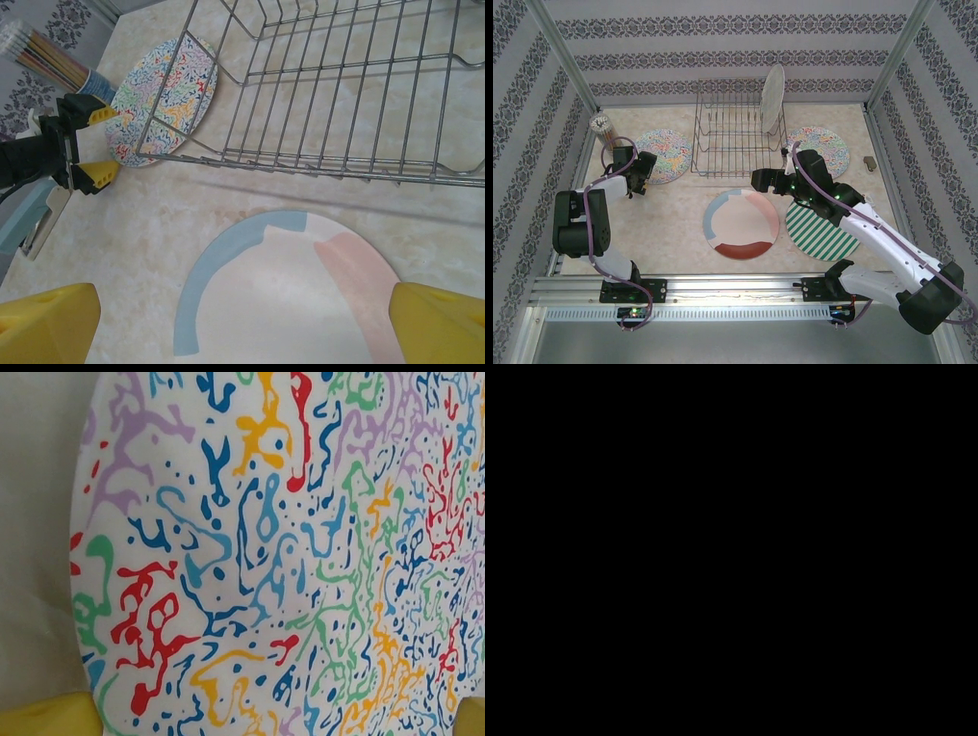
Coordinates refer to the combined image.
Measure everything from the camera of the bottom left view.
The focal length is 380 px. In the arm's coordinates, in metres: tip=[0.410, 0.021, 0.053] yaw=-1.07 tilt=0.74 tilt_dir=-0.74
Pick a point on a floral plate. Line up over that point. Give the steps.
Floral plate: pixel (301, 563)
Where the gripper would land: (209, 666)
Offset right in the picture ≈ 0.037 m
Offset up in the picture ≈ 0.028 m
Picture right, in the arm's axes = (cos(yaw), sin(yaw)) = (cos(-1.07), sin(-1.07)) = (0.480, -0.877)
Picture up, in the arm's axes = (-sin(yaw), cos(yaw)) = (0.877, 0.480)
Move = offset right · picture right + offset up · picture up = 0.037 · (0.480, -0.877) + 0.028 · (0.877, 0.480) = (0.042, -0.019) m
Target = tip + move = (0.410, 0.021) + (0.042, -0.019) = (0.452, 0.002) m
Length of the move = √(0.042² + (-0.019)²) = 0.046 m
Lined up before moving (within 0.02 m)? 0.046 ≥ 0.02, so no
